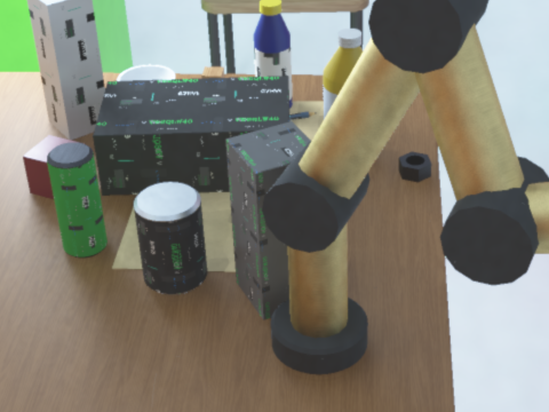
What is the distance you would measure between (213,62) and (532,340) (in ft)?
3.719

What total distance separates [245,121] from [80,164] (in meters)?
0.238

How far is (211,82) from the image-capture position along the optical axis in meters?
1.470

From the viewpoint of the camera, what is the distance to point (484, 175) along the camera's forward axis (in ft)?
2.930

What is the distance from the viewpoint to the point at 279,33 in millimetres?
1514

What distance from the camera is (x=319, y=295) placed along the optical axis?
1.095m

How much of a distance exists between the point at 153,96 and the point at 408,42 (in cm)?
62.2

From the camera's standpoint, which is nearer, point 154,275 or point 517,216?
point 517,216

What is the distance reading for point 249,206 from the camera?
1138 mm

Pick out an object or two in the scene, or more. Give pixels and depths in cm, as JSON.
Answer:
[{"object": "can", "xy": [77, 199], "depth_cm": 126.1}, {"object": "nut", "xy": [414, 166], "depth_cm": 141.4}, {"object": "box", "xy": [180, 129], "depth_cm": 137.1}]

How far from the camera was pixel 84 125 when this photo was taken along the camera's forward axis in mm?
1540

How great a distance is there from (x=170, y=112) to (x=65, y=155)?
198mm

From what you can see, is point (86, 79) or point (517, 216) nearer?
point (517, 216)

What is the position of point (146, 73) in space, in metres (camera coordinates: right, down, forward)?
(-0.192, -0.199, 1.659)

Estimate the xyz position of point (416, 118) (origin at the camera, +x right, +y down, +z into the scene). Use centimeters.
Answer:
(20.2, -12.4, 155.4)

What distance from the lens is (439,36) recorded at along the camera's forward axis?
34.14 inches

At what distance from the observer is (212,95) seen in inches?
56.74

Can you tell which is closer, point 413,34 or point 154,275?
point 413,34
